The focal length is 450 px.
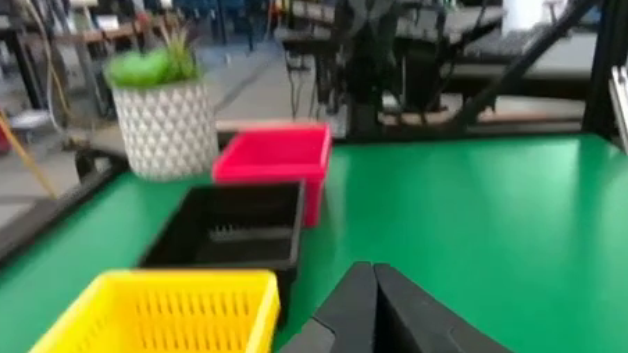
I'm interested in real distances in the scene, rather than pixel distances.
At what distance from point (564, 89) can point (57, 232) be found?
911mm

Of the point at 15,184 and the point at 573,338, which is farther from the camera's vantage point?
the point at 15,184

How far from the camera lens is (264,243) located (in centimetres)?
43.3

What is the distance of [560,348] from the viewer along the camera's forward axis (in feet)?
0.951

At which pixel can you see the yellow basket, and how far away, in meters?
(159, 323), 0.295 meters

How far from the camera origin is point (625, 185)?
51.7 centimetres

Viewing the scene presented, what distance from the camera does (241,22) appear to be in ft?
16.317

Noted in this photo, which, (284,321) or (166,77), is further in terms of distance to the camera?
(166,77)

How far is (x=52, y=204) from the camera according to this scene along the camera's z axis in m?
0.548

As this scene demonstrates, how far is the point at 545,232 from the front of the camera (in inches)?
17.08

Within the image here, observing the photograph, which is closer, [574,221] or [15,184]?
[574,221]

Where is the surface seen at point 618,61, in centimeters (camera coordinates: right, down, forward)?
(45.8, -17.2, 66.9)

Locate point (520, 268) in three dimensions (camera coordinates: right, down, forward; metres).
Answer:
(0.179, 0.080, 0.379)

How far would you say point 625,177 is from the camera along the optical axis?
53.8cm

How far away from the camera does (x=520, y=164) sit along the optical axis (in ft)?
1.983

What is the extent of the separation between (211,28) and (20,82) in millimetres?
1909

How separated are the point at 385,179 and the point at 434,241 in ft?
0.537

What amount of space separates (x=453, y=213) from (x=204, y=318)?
303 millimetres
